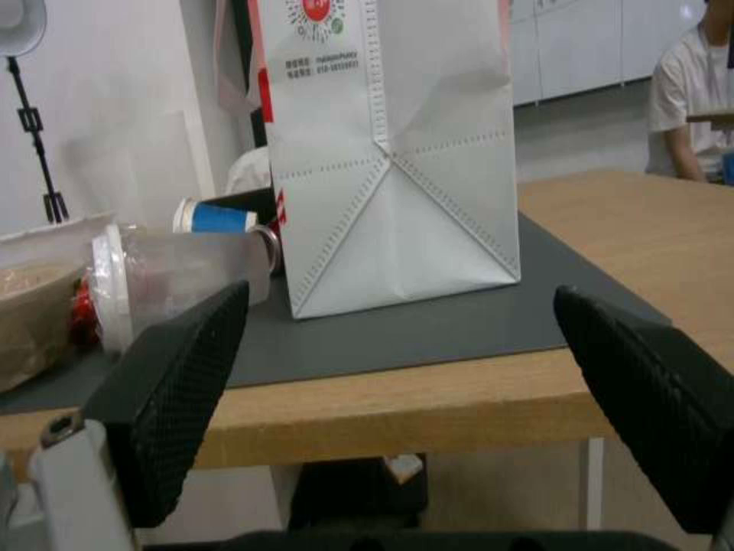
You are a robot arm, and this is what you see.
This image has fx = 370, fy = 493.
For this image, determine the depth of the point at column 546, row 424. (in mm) 173 millimetres
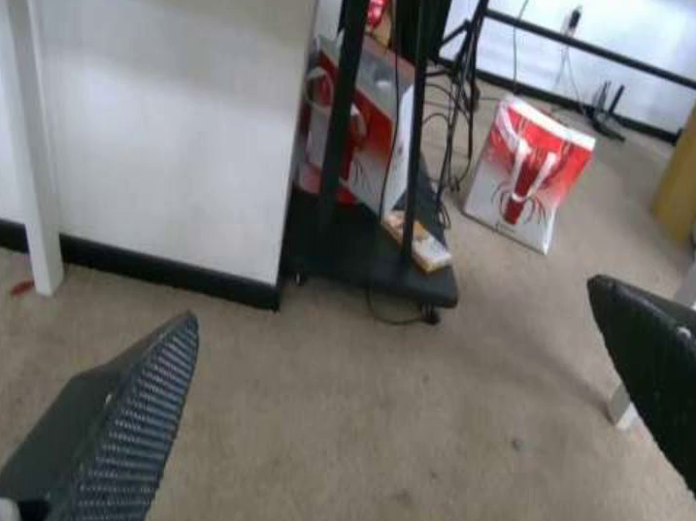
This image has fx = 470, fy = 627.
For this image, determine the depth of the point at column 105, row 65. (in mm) 807 millimetres
